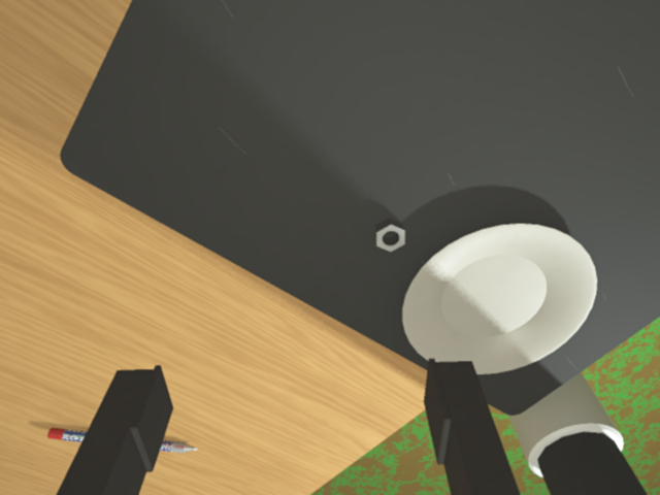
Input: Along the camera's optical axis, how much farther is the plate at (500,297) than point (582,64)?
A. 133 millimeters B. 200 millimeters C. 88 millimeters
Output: C. 88 millimeters
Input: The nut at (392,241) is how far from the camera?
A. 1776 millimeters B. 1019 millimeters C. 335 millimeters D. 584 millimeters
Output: C. 335 millimeters
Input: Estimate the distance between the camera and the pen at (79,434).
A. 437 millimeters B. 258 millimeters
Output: A. 437 millimeters
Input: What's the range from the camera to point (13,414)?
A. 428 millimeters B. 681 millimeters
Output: A. 428 millimeters
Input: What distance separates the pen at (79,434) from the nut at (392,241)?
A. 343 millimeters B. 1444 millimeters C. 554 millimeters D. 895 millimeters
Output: A. 343 millimeters
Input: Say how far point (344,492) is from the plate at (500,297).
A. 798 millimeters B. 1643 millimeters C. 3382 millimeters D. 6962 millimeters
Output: B. 1643 millimeters
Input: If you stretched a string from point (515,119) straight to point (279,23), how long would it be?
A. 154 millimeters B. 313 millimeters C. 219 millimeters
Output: A. 154 millimeters
